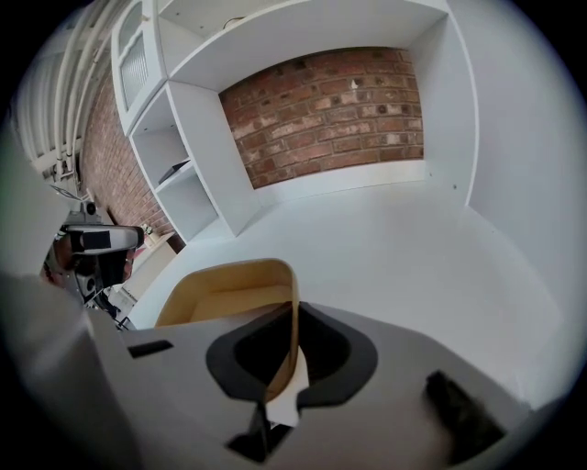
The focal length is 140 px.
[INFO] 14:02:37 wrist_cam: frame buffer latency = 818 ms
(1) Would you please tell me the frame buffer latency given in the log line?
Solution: The frame buffer latency is 818 ms.
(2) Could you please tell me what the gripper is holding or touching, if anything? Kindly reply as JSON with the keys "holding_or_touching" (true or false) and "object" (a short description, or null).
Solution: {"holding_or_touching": true, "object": "tan open-topped container"}
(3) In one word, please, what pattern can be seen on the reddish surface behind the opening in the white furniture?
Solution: Brick
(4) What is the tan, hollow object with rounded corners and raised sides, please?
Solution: An open-topped container
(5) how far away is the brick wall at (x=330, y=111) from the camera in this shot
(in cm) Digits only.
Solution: 41.7
